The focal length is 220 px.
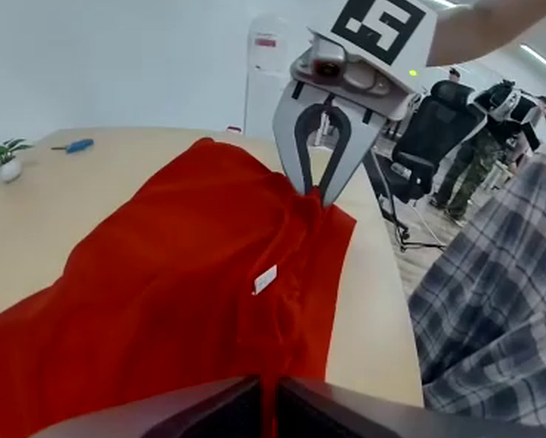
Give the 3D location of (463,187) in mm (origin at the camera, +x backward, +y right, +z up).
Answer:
(-1873, 1858, 397)

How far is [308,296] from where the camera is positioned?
191 mm

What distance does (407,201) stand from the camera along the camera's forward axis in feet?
4.36

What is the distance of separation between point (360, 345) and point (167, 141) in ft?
1.78

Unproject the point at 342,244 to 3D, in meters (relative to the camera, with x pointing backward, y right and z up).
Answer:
(-0.257, 0.082, -0.029)

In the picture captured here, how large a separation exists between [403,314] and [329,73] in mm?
240

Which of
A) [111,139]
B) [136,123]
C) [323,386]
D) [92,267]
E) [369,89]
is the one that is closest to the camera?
[323,386]

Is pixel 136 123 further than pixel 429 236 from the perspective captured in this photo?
No

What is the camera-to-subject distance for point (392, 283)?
23.3cm

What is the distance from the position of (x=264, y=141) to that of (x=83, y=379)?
0.54 meters

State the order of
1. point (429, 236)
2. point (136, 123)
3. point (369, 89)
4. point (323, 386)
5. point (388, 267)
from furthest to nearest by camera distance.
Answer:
point (429, 236) > point (136, 123) > point (388, 267) > point (369, 89) > point (323, 386)

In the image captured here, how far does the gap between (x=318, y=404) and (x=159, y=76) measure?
1.35 m

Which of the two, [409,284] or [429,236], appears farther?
[429,236]

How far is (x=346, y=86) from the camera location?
0.609 ft

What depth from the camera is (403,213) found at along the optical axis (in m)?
1.90

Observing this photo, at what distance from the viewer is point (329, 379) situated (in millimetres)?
139

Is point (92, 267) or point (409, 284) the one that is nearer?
point (92, 267)

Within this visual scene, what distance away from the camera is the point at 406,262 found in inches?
56.84

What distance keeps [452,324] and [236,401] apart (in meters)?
0.31

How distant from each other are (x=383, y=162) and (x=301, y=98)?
5.266ft

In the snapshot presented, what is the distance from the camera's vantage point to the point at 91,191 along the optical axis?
0.30m

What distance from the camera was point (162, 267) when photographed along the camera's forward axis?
174 mm

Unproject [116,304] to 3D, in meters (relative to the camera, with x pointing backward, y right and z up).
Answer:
(-0.140, -0.121, -0.060)
